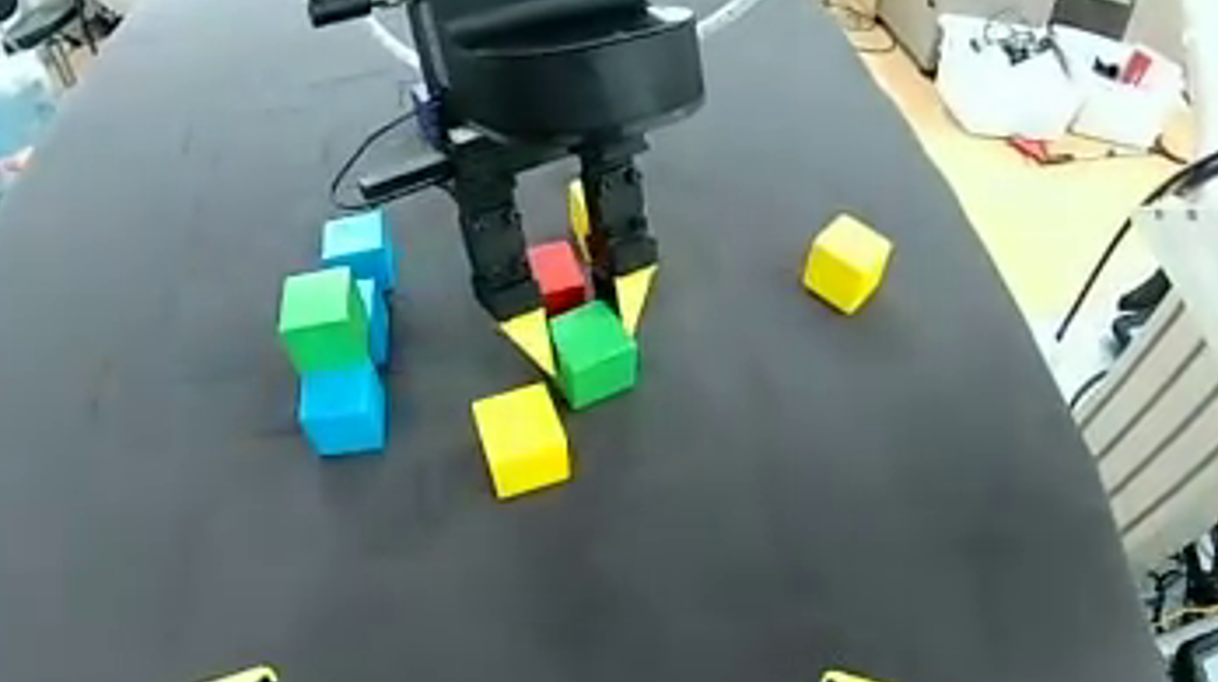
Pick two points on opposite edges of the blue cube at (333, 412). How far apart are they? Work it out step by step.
Physical span: about 3.6 cm
Endpoints: (299, 417), (382, 405)
Apparent span = sqrt((382 - 299)^2 + (417 - 405)^2) = 84 px
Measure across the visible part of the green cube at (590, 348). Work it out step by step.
Physical span: about 4.1 cm
Endpoints: (574, 309), (610, 396)
Apparent span = sqrt((610 - 574)^2 + (396 - 309)^2) = 94 px
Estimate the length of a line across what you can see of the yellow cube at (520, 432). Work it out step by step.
Physical span: about 3.9 cm
Endpoints: (509, 394), (538, 488)
Apparent span = sqrt((538 - 509)^2 + (488 - 394)^2) = 98 px
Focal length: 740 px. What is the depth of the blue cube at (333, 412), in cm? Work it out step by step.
Distance from the camera = focal length * physical span / apparent span = 740 * 3.6 / 84 = 31.7 cm
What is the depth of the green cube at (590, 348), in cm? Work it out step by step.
Distance from the camera = focal length * physical span / apparent span = 740 * 4.1 / 94 = 32.3 cm
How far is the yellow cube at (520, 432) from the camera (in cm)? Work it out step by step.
Distance from the camera = focal length * physical span / apparent span = 740 * 3.9 / 98 = 29.4 cm
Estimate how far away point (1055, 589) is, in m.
0.257
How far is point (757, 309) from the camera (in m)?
0.348
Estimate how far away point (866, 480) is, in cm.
29.4
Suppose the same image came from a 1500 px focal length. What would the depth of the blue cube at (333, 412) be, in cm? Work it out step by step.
Distance from the camera = focal length * physical span / apparent span = 1500 * 3.6 / 84 = 64.3 cm
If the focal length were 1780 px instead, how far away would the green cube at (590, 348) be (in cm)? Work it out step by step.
Distance from the camera = focal length * physical span / apparent span = 1780 * 4.1 / 94 = 77.6 cm
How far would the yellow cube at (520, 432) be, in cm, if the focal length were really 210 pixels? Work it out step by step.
Distance from the camera = focal length * physical span / apparent span = 210 * 3.9 / 98 = 8.4 cm
